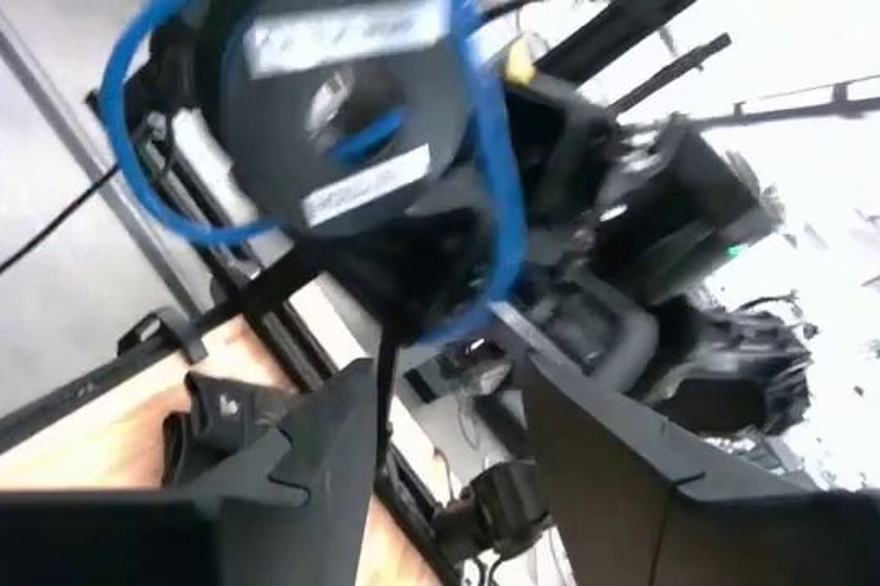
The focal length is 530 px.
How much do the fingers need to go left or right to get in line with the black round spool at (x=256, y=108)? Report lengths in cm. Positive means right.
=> -4.1
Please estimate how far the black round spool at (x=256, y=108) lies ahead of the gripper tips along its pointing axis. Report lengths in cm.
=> 2.6
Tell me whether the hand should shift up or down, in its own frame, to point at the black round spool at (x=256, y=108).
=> up
